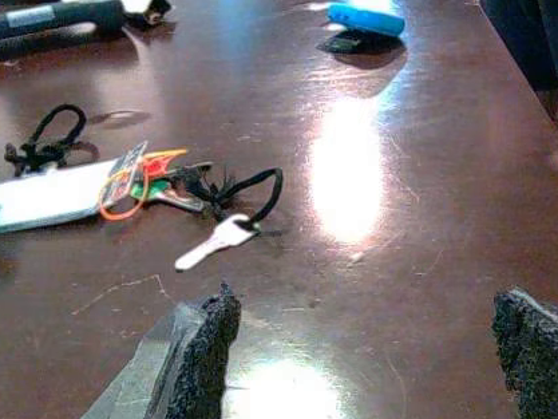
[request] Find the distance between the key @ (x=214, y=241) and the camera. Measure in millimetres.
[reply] Roughly 293 millimetres from the viewpoint.
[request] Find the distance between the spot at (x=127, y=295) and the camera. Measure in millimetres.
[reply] Roughly 264 millimetres from the viewpoint.
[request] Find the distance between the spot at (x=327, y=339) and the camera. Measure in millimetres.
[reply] Roughly 225 millimetres from the viewpoint.
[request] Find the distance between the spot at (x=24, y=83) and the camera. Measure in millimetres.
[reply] Roughly 553 millimetres from the viewpoint.
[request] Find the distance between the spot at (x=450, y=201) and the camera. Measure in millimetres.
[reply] Roughly 301 millimetres from the viewpoint.
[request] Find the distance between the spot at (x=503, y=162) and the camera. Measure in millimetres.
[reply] Roughly 330 millimetres from the viewpoint.
